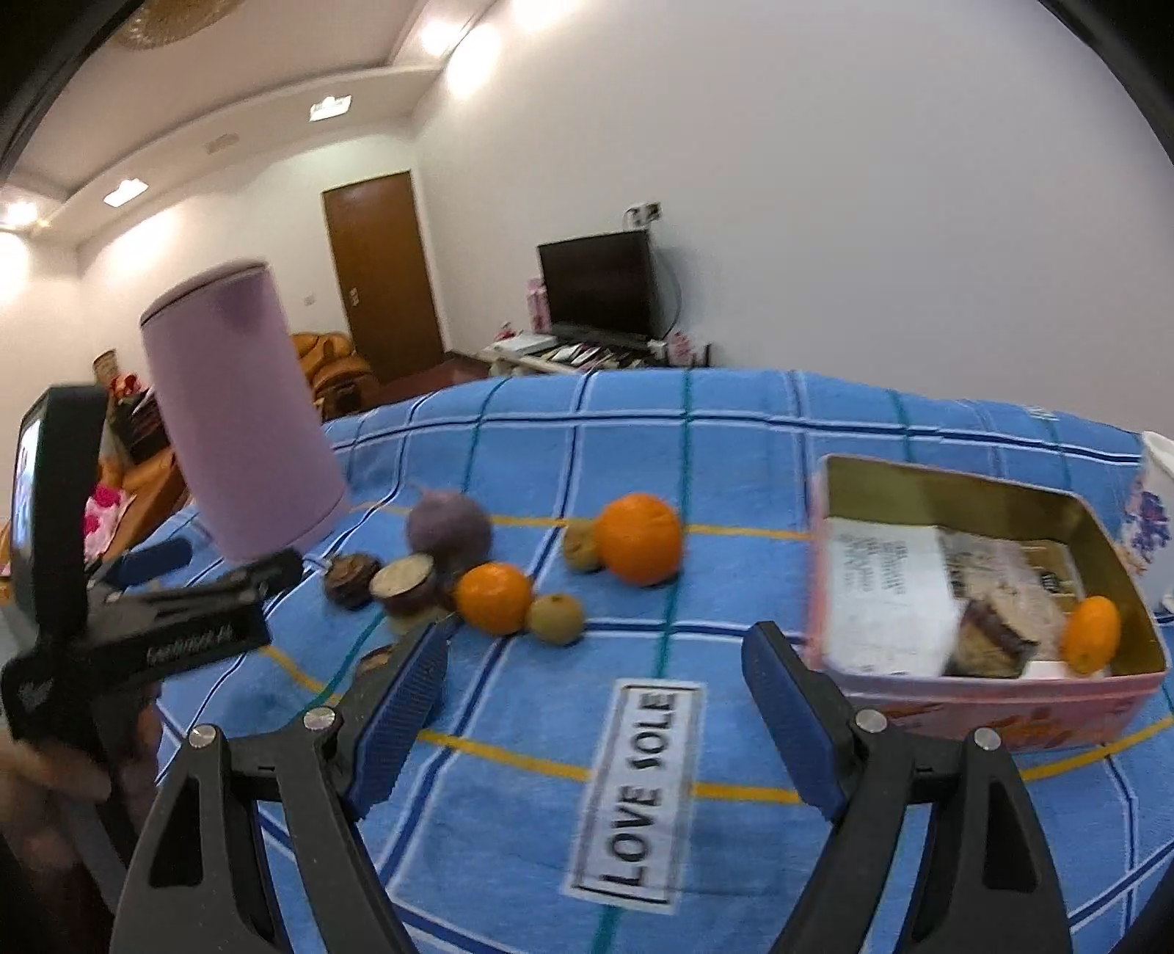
<question>If the orange at column 637, row 528 and the TV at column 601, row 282 swapped places, would the orange at column 637, row 528 look smaller to the camera afterward?
[1] yes [2] no</question>
<answer>[1]</answer>
<question>If you slide a sheet of paper down over the printed photo from its top edge, which of the TV or the orange at column 637, row 528 gets hidden first?
[1] the TV [2] the orange</question>
<answer>[1]</answer>
<question>If this picture were rotated 90 degrees clockwise, which of the orange at column 637, row 528 or the TV would be further left?
[1] the TV [2] the orange</question>
<answer>[2]</answer>
